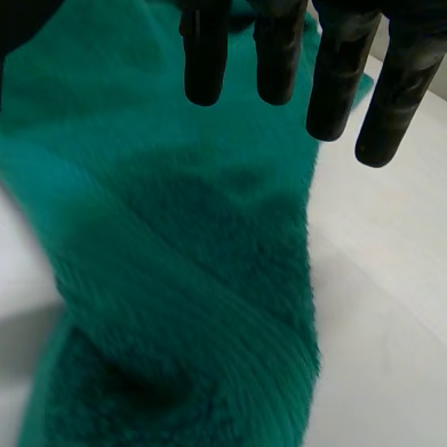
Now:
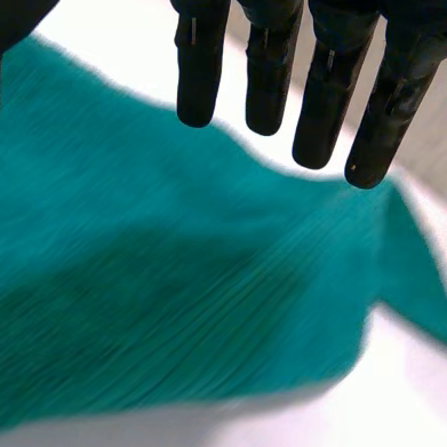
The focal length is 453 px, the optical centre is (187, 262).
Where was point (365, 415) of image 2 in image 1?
out of view
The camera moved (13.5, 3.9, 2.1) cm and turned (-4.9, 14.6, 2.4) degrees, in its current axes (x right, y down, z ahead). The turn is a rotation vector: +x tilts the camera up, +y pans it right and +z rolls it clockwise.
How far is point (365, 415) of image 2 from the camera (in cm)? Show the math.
In image 1: out of view, so can't triangulate
Depth by eye ≈ 22.0 cm
